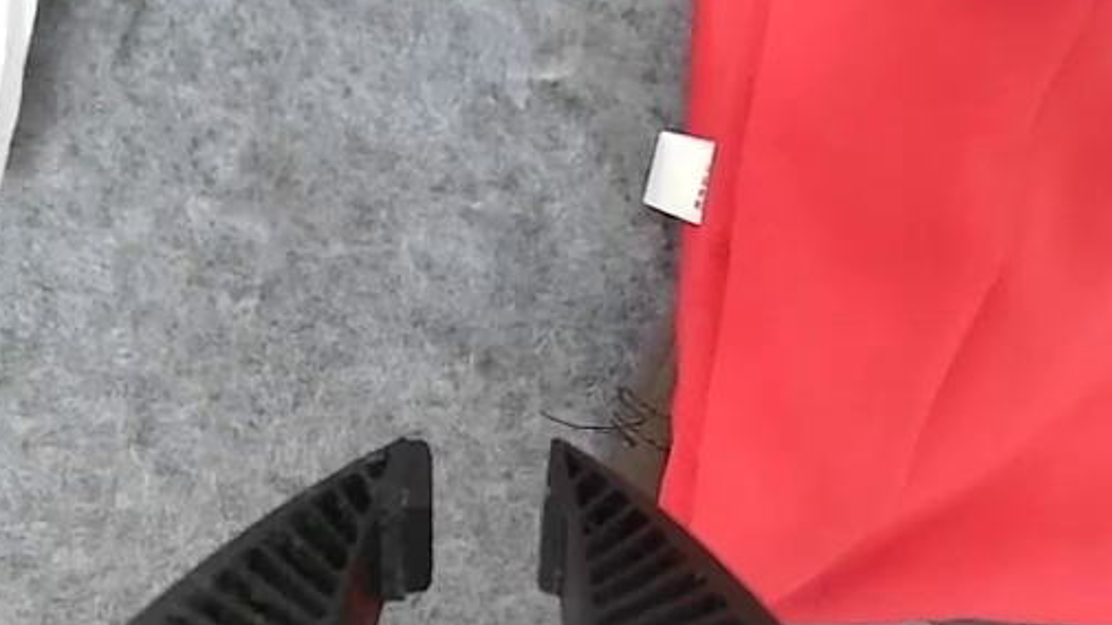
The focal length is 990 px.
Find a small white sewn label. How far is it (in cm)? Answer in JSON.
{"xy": [679, 183], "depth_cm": 18.2}
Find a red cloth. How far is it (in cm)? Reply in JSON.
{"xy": [932, 293], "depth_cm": 17.0}
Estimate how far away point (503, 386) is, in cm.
21.9
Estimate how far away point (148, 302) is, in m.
0.208
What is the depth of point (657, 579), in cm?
10.3
